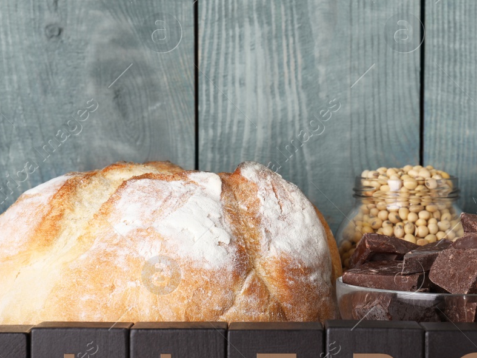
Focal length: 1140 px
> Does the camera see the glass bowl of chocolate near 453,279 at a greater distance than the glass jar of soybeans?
no
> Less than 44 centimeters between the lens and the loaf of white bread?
no
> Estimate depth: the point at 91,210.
64.6 centimeters
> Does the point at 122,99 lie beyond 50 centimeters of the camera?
yes
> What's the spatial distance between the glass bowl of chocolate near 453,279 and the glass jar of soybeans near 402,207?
13.2 centimeters
